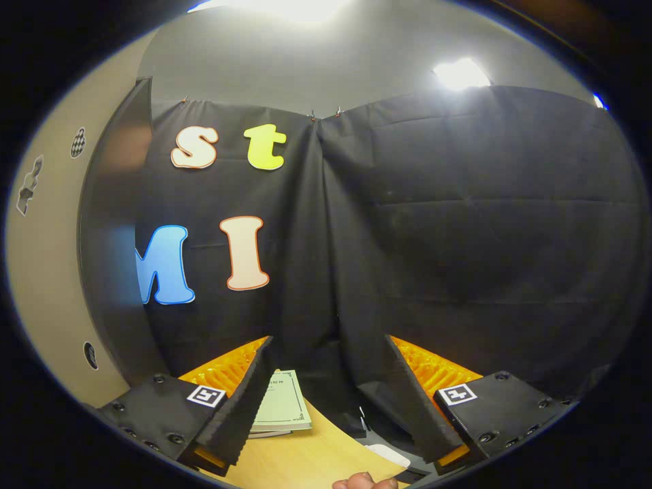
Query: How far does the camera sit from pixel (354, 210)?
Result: 84.8 centimeters
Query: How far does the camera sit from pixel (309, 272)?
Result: 85.8 centimeters
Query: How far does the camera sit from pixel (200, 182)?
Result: 69.1 centimeters
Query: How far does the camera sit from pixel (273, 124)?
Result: 91.5 centimeters
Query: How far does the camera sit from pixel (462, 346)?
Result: 51.6 centimeters
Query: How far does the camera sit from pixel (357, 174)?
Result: 84.7 centimeters
